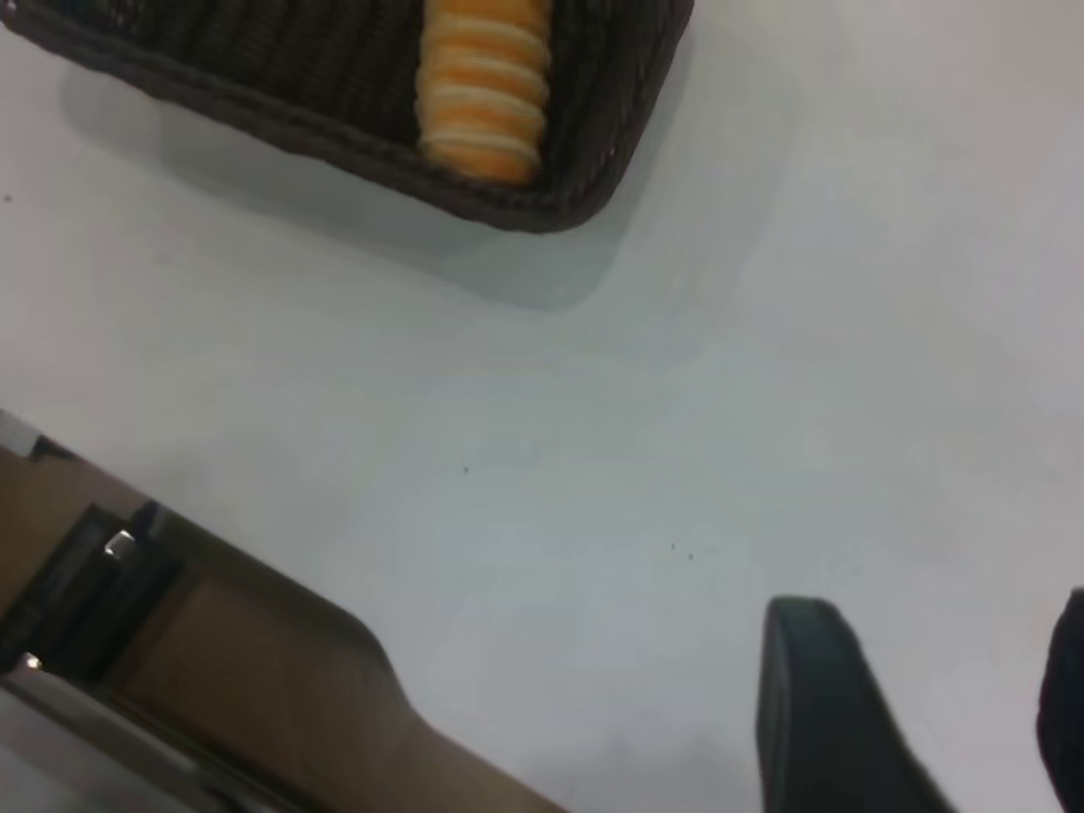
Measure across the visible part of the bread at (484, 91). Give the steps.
Physical size ≈ 6.2 cm
Opposite edges: (417, 89), (547, 93)
Size in the image = √((547 - 417)² + (93 - 89)²) = 130 px
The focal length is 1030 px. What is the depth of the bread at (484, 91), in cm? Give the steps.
Depth = focal length · physical size / size in the image = 1030 · 6.2 / 130 = 49.1 cm
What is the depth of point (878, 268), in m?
0.529
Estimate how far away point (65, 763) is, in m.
0.730
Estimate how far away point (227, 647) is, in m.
1.281
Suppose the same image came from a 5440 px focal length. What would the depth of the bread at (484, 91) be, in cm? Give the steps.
Depth = focal length · physical size / size in the image = 5440 · 6.2 / 130 = 259.4 cm
